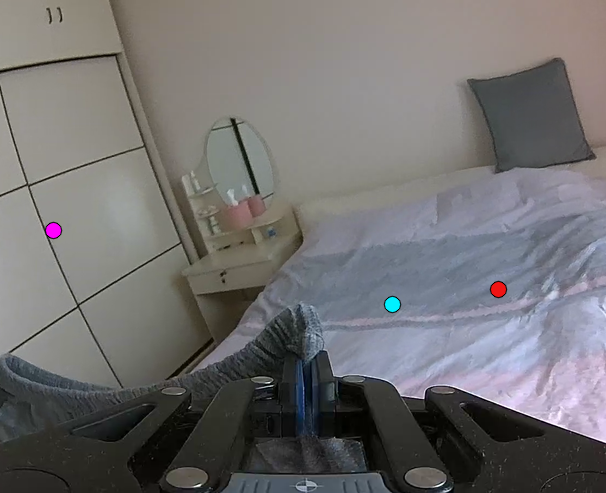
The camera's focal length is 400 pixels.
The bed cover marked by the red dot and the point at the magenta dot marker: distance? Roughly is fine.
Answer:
My estimate is 183 cm.
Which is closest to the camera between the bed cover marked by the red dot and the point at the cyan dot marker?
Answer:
I'd say the bed cover marked by the red dot.
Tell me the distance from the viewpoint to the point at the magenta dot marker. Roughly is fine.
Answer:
Approximately 164 cm.
